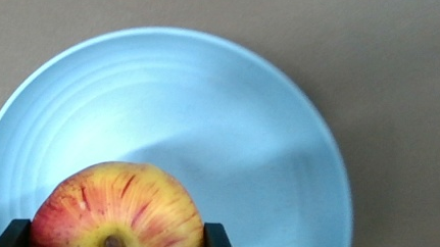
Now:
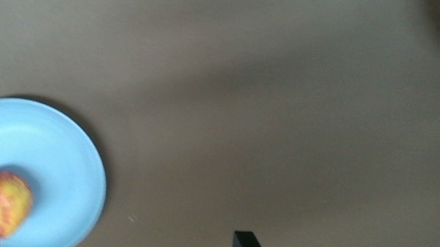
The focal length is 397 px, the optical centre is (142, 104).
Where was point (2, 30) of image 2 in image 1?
out of view
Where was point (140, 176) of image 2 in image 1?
[407, 178]
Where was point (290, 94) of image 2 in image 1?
out of view
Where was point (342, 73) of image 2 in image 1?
out of view
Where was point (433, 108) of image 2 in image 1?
out of view
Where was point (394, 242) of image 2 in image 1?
out of view
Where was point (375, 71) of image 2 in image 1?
out of view
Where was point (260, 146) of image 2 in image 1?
out of view
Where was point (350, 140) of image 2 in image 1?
out of view
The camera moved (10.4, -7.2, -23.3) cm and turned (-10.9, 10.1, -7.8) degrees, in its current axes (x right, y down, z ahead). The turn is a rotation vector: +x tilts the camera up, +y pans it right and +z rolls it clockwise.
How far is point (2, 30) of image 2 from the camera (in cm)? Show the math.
Same point in image 1: out of view, so can't triangulate
Depth by eye ~ 42.8 cm
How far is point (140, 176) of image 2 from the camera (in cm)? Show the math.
Same point in image 1: (407, 178)
Lens distortion: small
Without the rotation = (407, 178) rotated by (10.9, -10.1, 7.8) degrees = (305, 125)
Shift in x = 305 - 140 = 165 px
Pixels from centre = 305 - 142 = 163 px
Depth = (focal length * move right - pixels from centre * move ahead) / shift = (397 * 10.4 - 163 * (-23.3)) / 165 = (4128.8 - (-3797.9)) / 165 = 7926.7 / 165 = 48.0 cm
